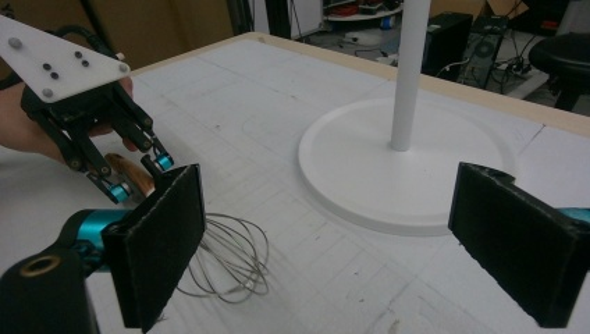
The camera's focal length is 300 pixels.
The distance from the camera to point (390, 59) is 81.2 in.
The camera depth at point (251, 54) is 23.7 in.
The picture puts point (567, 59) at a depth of 36.4 in.
